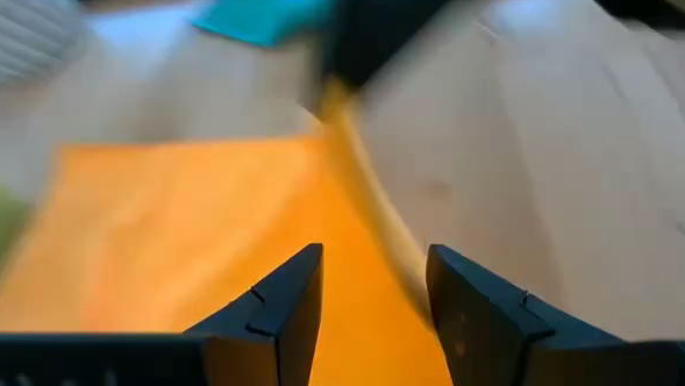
The surface at (278, 74) has a depth from the camera of 12.7 inches.
Relative to the camera, the orange towel seen at (178, 229) sits at a depth of 10.0 inches.
The camera depth at the surface at (515, 319) is 2.4 inches.
The picture puts the surface at (80, 315) at a depth of 9.2 inches.
From where the picture was taken, the surface at (243, 288) is about 8.7 inches away.
In this photo, of the surface at (50, 183) and the surface at (612, 267), the more distant one is the surface at (50, 183).
Along the camera's viewing axis, the surface at (27, 330) is 9.2 inches out.
From the surface at (27, 330) to the surface at (50, 183) it is 5.0 inches.
